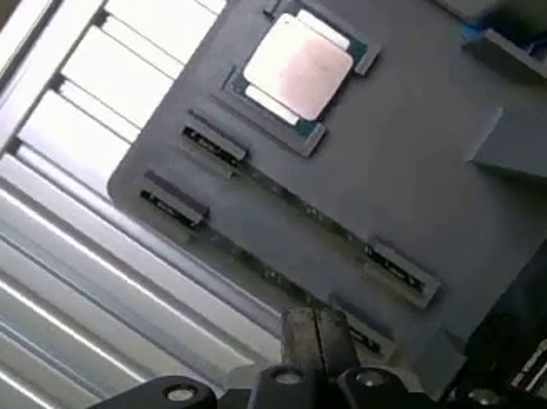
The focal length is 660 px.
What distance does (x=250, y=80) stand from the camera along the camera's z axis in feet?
1.00

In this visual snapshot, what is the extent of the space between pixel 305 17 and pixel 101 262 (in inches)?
6.34

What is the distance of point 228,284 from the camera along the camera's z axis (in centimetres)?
34.2

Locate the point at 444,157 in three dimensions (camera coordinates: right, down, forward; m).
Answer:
(0.084, -0.023, 0.326)

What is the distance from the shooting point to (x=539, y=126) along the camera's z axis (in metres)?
0.27

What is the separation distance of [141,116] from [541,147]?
0.615 feet

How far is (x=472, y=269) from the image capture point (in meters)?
0.33

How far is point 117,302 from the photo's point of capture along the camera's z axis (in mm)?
346

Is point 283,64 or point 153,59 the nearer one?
point 283,64

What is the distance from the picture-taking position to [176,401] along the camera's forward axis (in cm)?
10.3

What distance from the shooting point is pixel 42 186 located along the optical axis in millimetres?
335

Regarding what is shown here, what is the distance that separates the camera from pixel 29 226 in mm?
338

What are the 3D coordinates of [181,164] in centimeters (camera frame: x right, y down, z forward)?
(-4.6, -2.0, 32.5)

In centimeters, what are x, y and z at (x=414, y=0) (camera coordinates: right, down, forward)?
(6.9, -10.0, 31.6)

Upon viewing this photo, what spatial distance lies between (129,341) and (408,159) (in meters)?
0.17

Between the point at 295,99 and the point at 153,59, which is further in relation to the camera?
the point at 153,59

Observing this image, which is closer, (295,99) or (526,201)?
(295,99)

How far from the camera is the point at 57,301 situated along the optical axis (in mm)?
343

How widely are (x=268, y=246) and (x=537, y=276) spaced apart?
124 millimetres

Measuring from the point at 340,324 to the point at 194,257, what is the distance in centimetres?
19.4

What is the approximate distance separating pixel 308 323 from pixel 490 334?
17.5 cm
